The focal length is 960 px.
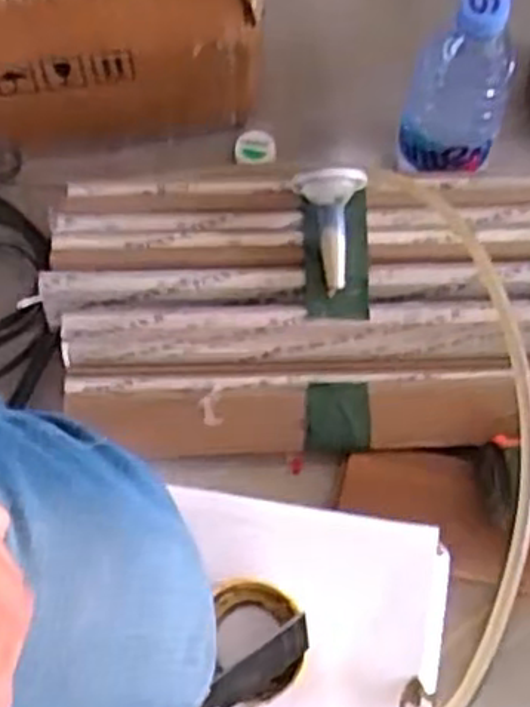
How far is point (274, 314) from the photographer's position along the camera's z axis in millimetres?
655

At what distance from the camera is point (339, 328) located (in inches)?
25.90

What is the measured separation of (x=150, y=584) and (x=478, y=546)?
0.333 metres

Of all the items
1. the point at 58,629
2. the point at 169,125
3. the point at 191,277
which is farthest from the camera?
the point at 169,125

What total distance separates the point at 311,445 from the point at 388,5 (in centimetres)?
51.7

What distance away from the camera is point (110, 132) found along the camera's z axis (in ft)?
2.542

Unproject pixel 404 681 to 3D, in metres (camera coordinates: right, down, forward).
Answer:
(0.076, 0.178, 0.516)

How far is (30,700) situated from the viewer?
15.01 inches

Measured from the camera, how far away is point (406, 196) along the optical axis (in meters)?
0.681

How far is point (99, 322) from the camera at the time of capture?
65.8 cm

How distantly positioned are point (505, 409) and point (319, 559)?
20.8 centimetres

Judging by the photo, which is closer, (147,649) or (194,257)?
(147,649)

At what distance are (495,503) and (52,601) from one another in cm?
35.8

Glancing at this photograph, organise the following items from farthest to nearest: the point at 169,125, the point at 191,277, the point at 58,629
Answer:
the point at 169,125 > the point at 191,277 > the point at 58,629

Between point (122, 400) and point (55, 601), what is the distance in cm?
29.6

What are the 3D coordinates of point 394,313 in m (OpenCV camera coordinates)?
(0.089, -0.027, 0.656)

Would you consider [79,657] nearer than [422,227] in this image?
Yes

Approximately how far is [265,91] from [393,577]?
1.543ft

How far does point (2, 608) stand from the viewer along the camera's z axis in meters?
0.330

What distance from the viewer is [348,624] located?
0.525 meters

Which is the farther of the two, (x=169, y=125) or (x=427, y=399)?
(x=169, y=125)

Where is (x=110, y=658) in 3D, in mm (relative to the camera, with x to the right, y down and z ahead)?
(-63, 124, 391)

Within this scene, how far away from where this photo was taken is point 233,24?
676 mm
